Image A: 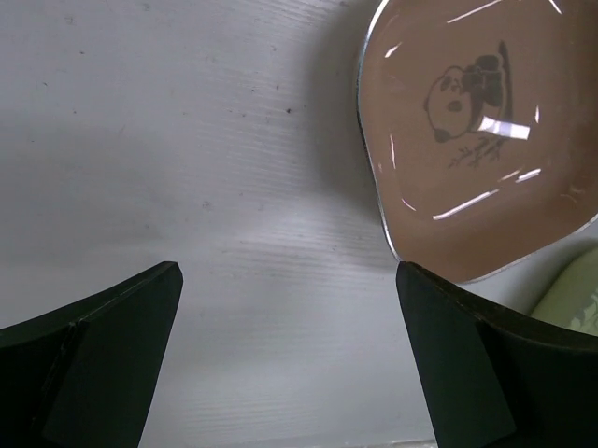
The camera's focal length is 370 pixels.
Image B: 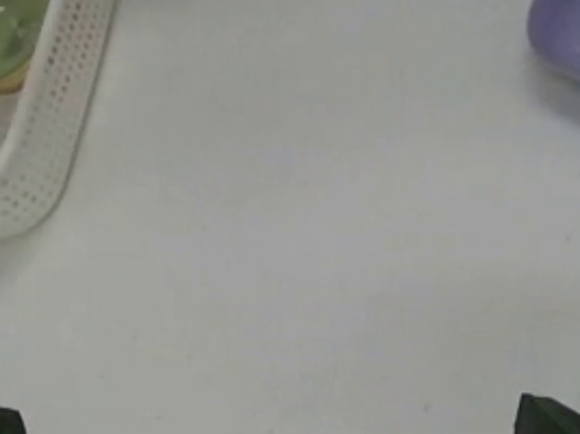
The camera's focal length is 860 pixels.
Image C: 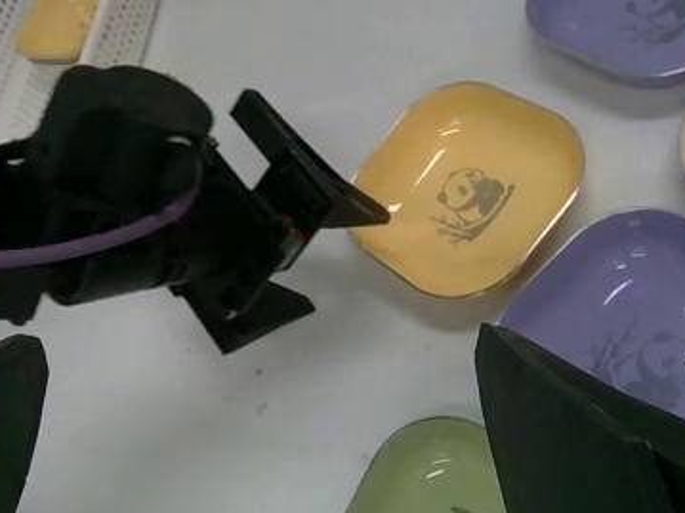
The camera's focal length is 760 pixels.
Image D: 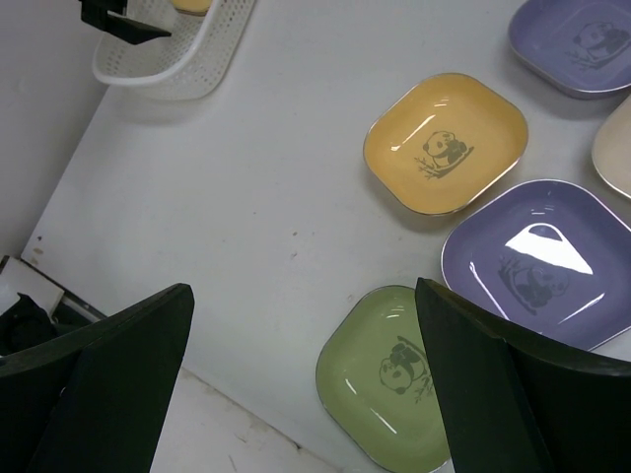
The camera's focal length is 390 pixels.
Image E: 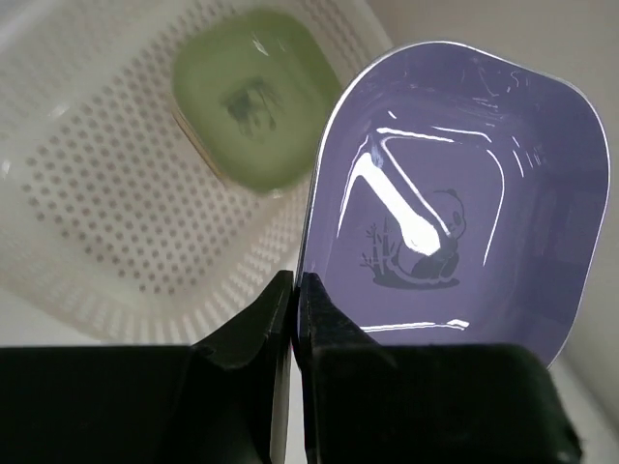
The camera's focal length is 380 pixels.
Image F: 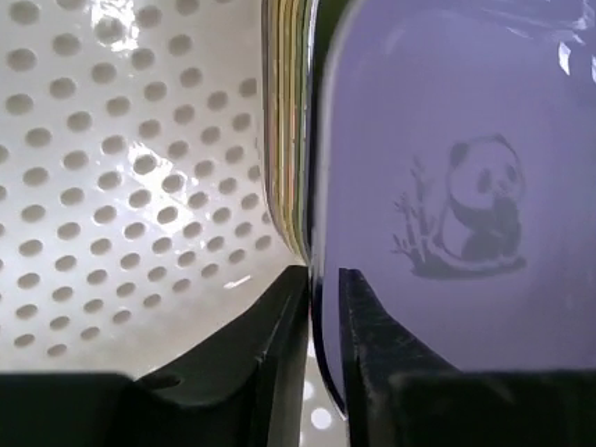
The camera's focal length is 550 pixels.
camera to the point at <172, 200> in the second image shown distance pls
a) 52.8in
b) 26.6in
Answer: b) 26.6in
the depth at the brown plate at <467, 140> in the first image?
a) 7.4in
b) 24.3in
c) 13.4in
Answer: a) 7.4in
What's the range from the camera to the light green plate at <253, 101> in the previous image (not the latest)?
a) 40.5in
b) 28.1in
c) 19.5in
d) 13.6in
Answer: d) 13.6in
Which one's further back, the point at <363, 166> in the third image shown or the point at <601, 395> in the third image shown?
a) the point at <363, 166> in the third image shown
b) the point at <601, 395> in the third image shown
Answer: a) the point at <363, 166> in the third image shown
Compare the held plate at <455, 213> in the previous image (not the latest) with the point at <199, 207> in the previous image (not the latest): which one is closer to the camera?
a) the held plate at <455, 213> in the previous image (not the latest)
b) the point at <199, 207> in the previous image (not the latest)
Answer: a) the held plate at <455, 213> in the previous image (not the latest)
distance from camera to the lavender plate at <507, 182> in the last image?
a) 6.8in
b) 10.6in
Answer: a) 6.8in
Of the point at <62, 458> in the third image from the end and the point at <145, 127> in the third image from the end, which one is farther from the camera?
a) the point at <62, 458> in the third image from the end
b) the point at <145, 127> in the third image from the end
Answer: b) the point at <145, 127> in the third image from the end
